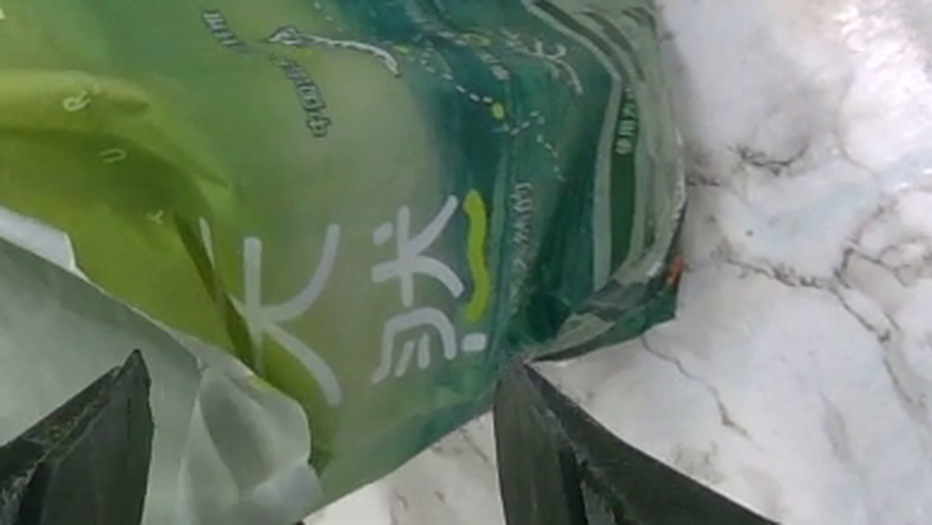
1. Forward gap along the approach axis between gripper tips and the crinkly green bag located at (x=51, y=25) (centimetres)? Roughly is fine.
About 3 cm along the axis.
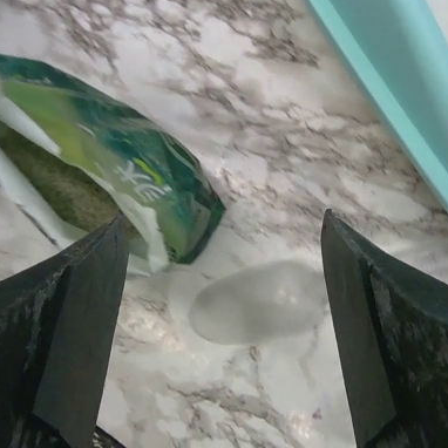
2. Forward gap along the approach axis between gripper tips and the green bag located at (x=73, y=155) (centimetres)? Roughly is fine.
About 6 cm along the axis.
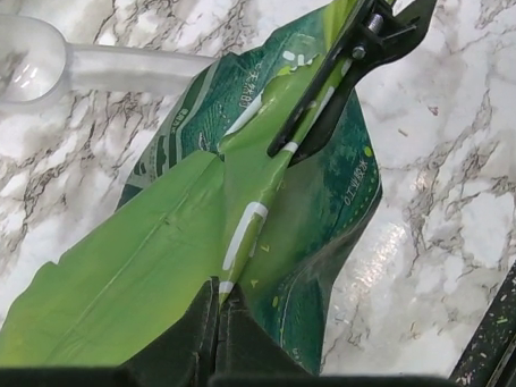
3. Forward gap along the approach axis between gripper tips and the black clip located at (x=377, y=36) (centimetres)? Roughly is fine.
About 5 cm along the axis.
